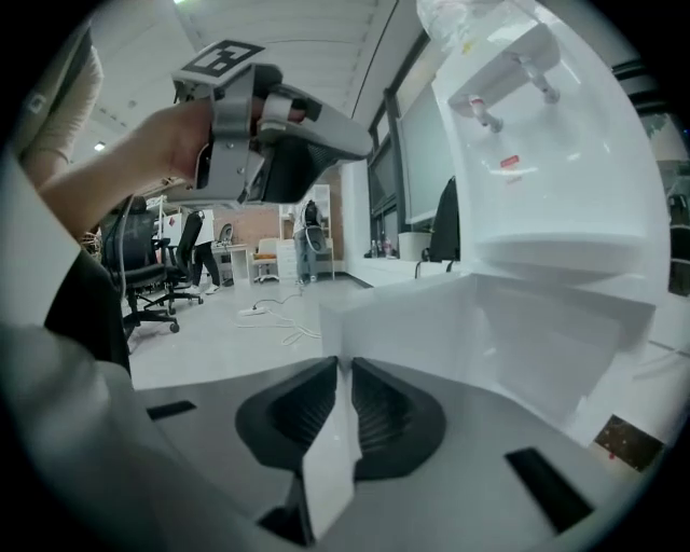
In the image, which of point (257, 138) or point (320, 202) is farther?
point (320, 202)

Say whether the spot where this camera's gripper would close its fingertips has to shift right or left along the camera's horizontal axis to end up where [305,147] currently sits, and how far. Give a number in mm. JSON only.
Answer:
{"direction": "left", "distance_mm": 32}

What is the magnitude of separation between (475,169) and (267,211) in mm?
3708

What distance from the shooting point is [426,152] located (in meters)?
1.15

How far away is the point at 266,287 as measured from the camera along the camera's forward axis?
2.37 m

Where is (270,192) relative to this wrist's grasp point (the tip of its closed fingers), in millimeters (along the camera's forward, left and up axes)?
(36, 71, 138)

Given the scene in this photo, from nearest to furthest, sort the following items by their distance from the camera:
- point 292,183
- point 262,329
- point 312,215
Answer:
1. point 292,183
2. point 262,329
3. point 312,215

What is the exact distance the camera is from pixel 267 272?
10.056 feet

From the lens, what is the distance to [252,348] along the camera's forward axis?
725 mm

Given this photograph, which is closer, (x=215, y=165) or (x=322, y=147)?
(x=215, y=165)

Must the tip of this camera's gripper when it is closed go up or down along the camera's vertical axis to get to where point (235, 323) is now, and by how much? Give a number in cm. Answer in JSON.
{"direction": "down", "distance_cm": 28.3}

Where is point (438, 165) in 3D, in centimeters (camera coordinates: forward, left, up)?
(105.0, -72.1, 89.5)

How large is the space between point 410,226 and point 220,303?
2.22 meters

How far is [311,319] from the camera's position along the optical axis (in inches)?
43.71

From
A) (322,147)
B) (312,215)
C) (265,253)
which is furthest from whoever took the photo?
(265,253)

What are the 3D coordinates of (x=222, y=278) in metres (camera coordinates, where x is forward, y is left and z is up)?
(2.933, 2.644, -0.030)

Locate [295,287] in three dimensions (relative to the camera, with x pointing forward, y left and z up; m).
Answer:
(2.277, 0.751, -0.146)

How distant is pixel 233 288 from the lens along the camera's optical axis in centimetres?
237.1

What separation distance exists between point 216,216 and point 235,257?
4.031 feet

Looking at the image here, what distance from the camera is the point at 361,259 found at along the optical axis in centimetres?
236.6

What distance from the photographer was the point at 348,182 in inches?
101.95

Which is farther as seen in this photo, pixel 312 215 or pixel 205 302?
pixel 312 215

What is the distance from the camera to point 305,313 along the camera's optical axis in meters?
1.25

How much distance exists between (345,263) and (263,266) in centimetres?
166.8

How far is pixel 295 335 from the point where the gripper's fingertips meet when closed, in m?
0.87

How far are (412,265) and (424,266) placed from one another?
0.388ft

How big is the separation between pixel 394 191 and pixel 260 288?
2318mm
